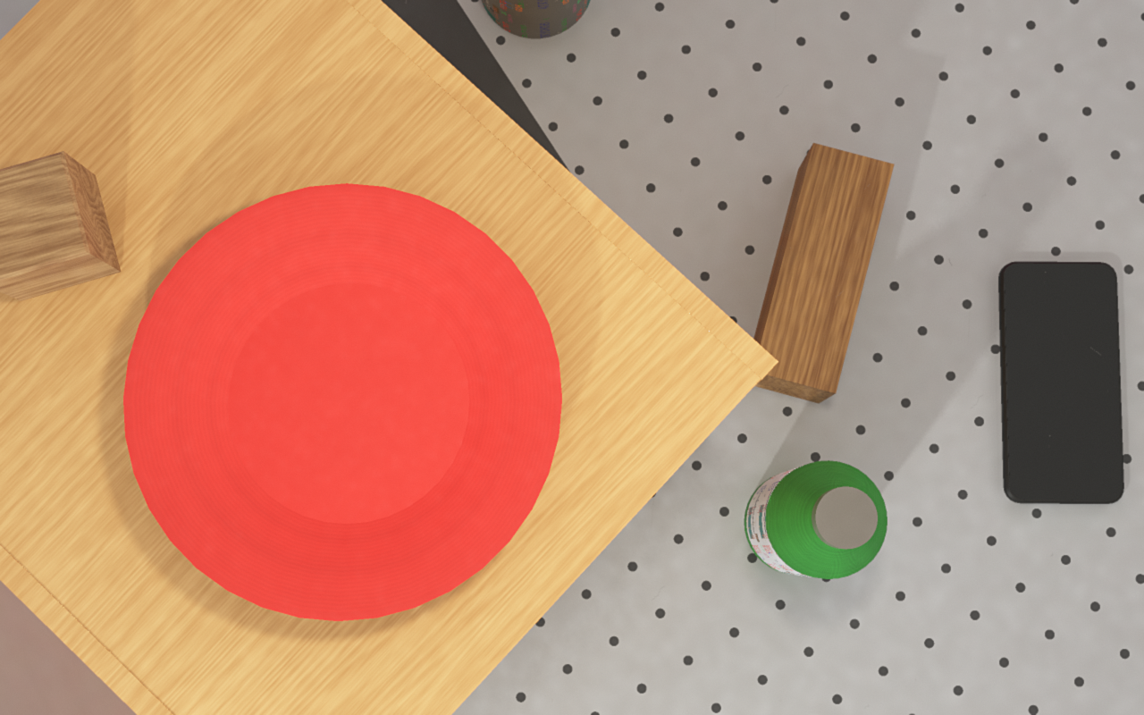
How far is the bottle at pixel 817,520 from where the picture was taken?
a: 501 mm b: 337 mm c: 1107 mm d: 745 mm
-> d
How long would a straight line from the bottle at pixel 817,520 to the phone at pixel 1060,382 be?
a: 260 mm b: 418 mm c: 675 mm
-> a
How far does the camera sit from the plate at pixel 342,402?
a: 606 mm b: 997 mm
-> a
